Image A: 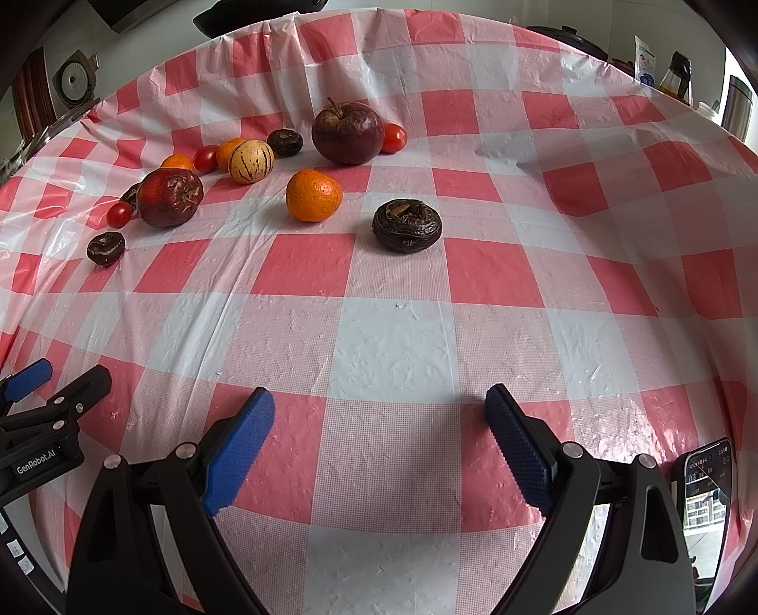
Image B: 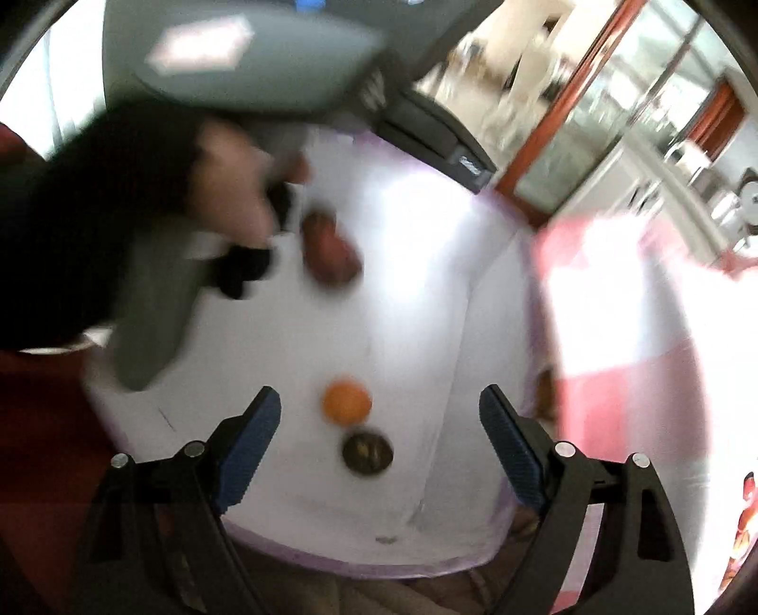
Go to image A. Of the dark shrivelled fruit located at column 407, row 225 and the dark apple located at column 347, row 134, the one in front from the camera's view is the dark shrivelled fruit.
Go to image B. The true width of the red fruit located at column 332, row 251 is 5.2 centimeters.
